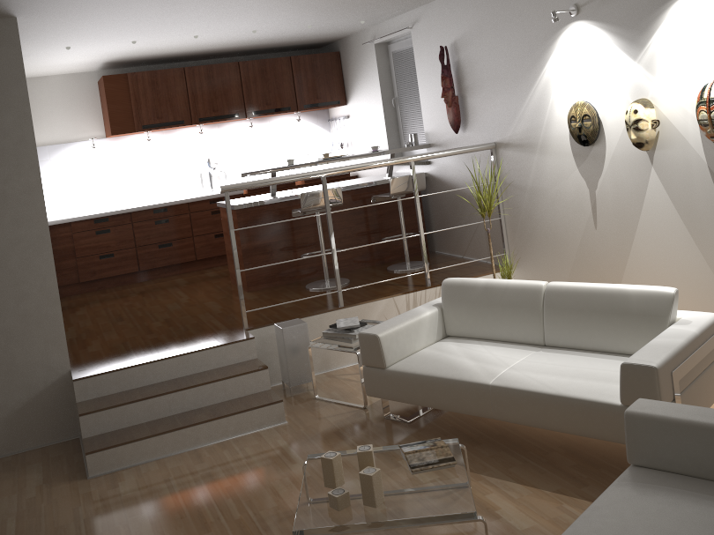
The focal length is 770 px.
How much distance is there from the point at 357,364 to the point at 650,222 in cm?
237

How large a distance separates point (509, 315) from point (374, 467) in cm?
168

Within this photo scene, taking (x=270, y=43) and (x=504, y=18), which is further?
(x=270, y=43)

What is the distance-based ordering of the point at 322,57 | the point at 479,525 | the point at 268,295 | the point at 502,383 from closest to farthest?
the point at 479,525 < the point at 502,383 < the point at 268,295 < the point at 322,57

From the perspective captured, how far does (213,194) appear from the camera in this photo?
27.6 feet

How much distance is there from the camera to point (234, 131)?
356 inches

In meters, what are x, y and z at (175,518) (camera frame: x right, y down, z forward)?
(-0.90, 1.23, 4.00)

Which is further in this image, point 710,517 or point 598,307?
point 598,307

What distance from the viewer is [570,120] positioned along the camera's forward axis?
5.34m

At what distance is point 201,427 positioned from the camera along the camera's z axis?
15.9 feet

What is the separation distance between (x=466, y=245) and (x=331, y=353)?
185 cm

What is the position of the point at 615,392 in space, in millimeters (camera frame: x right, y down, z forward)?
(1212, 575, 3797)

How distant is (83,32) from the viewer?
5.70 meters

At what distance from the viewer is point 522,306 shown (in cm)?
465

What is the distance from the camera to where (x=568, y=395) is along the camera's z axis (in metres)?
3.87

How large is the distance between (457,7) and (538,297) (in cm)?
297

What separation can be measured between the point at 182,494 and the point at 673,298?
2748 millimetres

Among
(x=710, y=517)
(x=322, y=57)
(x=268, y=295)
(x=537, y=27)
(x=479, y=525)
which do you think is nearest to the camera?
(x=710, y=517)

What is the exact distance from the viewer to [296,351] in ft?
18.0

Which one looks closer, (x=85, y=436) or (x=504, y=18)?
(x=85, y=436)

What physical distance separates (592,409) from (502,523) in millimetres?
680

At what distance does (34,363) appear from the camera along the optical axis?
201 inches

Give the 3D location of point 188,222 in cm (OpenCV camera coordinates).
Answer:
(-183, -49, 834)
